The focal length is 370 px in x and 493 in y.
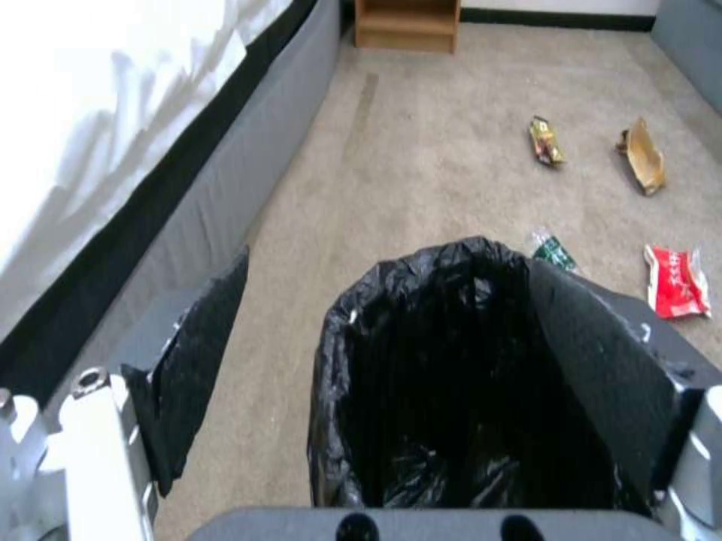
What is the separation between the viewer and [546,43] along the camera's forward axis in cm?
148.3

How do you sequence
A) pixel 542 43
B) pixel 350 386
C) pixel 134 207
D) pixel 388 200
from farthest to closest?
pixel 542 43 > pixel 388 200 > pixel 134 207 > pixel 350 386

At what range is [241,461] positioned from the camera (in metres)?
0.521

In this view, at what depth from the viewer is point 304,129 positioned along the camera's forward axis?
3.388 feet

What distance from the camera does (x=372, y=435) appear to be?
15.59 inches

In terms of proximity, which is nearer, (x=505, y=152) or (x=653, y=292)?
(x=653, y=292)

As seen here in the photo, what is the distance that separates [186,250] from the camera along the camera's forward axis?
577 mm

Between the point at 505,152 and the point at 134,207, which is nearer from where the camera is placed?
the point at 134,207

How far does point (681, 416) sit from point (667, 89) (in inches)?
62.21

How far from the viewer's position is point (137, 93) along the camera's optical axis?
14.85 inches

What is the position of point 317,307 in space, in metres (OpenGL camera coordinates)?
(-0.080, -0.053, -0.685)

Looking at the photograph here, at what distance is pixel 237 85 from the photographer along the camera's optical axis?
0.707 meters

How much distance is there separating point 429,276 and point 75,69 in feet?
1.090

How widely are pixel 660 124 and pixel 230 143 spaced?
1.217 m

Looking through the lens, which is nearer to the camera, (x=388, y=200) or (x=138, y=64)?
(x=138, y=64)

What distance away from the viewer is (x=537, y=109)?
1.146 meters

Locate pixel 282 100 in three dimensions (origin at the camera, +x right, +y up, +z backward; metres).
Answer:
(-0.184, 0.303, -0.875)

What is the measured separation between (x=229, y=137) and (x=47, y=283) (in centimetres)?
40.6

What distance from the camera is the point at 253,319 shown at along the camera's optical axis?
670 mm

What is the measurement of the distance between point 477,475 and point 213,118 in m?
0.580

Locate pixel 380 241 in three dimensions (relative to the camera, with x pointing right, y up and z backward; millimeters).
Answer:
(44, 45, -792)

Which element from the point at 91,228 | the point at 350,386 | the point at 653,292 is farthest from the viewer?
the point at 653,292

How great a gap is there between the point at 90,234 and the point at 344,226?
515 millimetres
